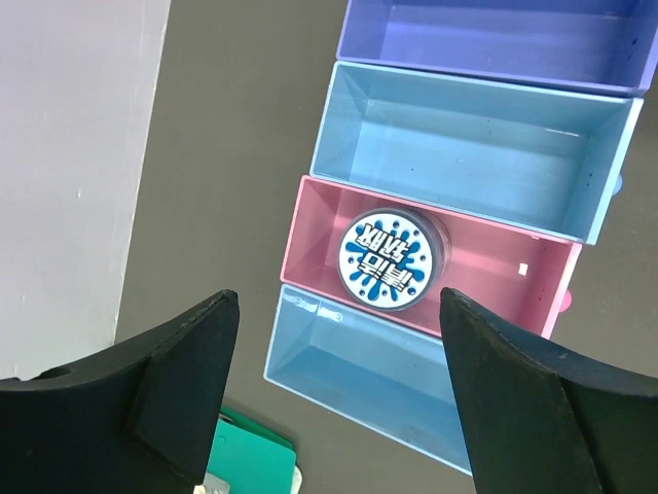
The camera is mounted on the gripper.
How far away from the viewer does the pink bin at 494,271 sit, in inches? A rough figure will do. Around 11 in
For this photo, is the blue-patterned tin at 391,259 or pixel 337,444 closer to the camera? The blue-patterned tin at 391,259
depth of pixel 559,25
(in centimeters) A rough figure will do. Around 26 cm
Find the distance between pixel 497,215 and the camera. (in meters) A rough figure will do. Around 0.28 m
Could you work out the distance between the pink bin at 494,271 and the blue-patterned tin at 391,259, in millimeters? Around 93 mm
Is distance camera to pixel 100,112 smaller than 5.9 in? No
